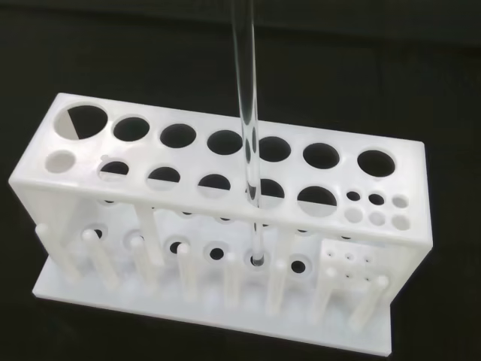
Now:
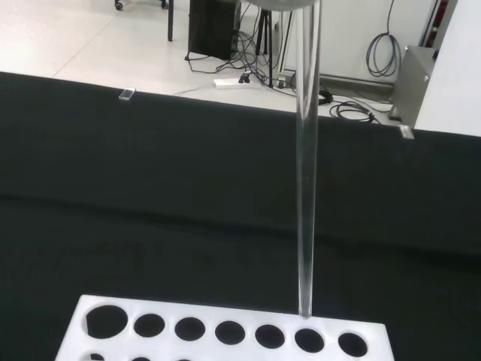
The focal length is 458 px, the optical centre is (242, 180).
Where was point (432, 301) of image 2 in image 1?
out of view
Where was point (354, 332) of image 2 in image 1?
[381, 150]
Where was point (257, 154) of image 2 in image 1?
out of view
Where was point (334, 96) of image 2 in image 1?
out of view
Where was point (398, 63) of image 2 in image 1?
out of view
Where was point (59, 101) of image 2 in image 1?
out of view
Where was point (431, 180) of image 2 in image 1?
out of view
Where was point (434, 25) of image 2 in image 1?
out of view
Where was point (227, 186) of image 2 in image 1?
out of view
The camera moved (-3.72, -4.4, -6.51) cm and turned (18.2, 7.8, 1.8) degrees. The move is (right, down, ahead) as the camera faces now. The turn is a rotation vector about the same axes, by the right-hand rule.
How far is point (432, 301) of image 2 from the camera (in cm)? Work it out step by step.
Same point in image 1: out of view, so can't triangulate
Estimated depth: about 49.5 cm
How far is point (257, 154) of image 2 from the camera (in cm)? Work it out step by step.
Same point in image 1: out of view, so can't triangulate
Estimated depth: about 70.1 cm
